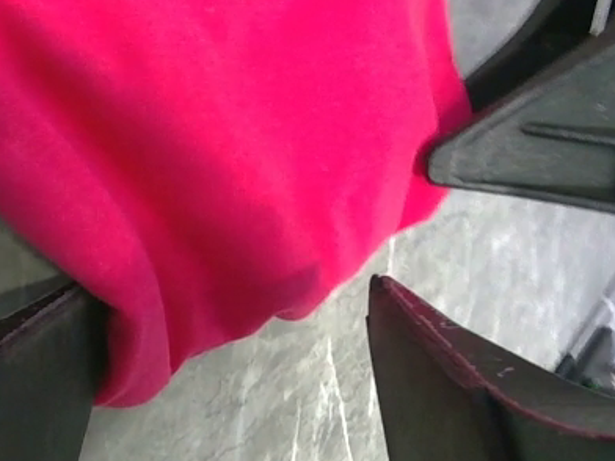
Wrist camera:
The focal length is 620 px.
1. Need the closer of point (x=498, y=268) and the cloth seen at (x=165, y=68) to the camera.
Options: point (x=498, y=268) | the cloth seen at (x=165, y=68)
the cloth seen at (x=165, y=68)
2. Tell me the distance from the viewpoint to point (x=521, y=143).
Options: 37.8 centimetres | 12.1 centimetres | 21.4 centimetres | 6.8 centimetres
21.4 centimetres
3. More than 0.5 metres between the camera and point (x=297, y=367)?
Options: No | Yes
No
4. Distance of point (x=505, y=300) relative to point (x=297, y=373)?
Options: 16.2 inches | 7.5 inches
7.5 inches
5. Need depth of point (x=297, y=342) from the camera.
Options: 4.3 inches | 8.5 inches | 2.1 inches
8.5 inches
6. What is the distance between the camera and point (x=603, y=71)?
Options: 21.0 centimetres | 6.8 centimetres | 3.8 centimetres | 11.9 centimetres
21.0 centimetres
